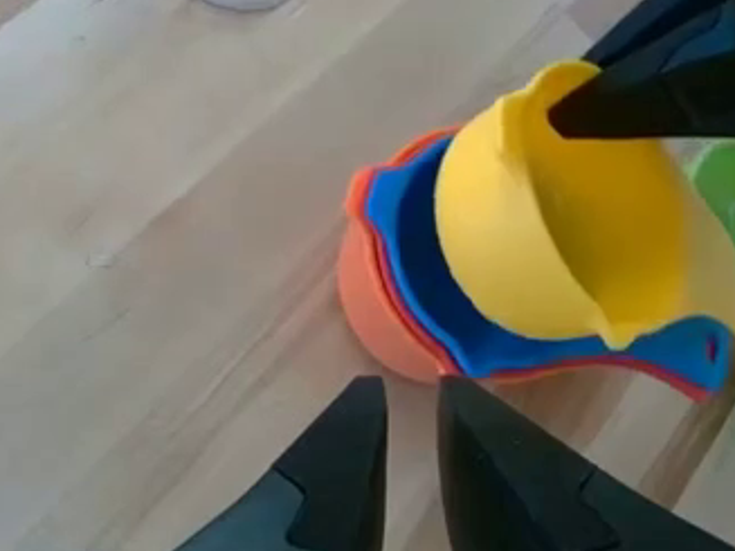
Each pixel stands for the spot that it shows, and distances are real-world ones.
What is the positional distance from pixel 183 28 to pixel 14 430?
0.160 metres

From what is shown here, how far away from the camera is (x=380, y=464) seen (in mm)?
81

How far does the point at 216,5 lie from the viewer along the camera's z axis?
0.943 feet

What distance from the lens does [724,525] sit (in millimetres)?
301

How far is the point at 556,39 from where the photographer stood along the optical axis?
0.338m

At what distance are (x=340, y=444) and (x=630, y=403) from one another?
0.818 feet

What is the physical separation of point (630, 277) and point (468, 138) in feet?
0.210

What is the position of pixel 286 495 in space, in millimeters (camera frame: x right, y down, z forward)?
(-8, 21, 68)

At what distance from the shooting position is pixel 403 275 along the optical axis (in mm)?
215

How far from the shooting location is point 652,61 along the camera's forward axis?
7.26 inches

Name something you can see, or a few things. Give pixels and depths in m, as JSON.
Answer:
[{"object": "stacked cups", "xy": [405, 291], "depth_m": 0.215}]

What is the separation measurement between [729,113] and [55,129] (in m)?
0.214

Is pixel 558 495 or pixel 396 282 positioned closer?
pixel 558 495

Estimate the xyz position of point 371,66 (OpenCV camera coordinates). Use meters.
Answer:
(0.002, -0.086, 0.302)

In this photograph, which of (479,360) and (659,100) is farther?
(479,360)

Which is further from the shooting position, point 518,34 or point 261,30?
point 518,34

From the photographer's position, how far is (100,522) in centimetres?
22.8

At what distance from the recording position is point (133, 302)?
0.249m
